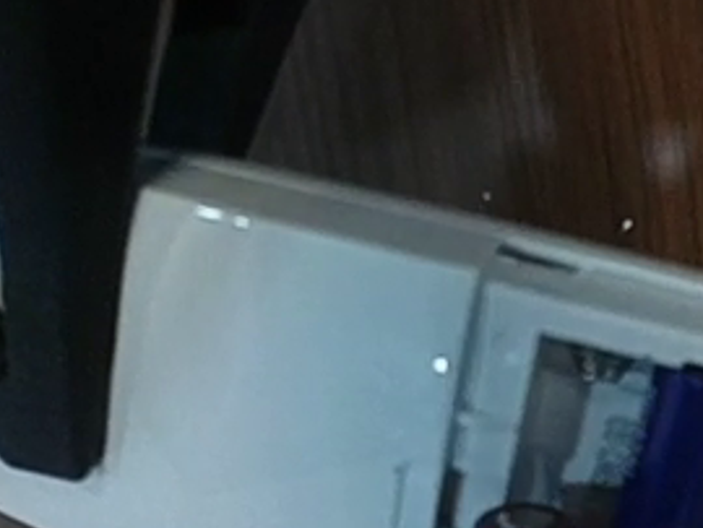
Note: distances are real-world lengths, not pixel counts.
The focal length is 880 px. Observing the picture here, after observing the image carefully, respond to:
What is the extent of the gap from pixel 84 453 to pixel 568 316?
5.9 cm

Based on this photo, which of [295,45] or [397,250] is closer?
[397,250]

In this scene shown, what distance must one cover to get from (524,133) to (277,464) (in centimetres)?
16.3

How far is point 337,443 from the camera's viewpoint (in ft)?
0.293

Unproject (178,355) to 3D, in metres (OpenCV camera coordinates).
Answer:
(-0.019, 0.010, 0.093)

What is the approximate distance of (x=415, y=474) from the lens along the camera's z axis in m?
0.087

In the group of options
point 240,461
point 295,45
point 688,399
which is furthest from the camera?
point 295,45

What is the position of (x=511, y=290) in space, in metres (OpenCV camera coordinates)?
(0.014, 0.002, 0.078)

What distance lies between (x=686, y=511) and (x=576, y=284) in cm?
2.5

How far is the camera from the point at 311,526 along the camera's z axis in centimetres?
9.5

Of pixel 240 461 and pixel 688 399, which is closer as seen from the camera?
pixel 688 399

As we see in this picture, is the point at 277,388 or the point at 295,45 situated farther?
the point at 295,45

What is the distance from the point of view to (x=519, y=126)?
0.236 m

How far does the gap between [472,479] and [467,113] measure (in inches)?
6.85

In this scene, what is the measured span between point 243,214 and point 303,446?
0.99 inches

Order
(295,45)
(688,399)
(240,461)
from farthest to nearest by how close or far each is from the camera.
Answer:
(295,45)
(240,461)
(688,399)

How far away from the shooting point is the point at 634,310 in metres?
0.076

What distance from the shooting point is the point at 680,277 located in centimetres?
7.8

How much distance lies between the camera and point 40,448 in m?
0.100

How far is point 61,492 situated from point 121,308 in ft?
0.107

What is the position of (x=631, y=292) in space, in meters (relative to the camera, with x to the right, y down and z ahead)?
(0.026, 0.003, 0.077)

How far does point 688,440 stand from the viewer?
0.076m

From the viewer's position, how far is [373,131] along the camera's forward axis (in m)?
0.267
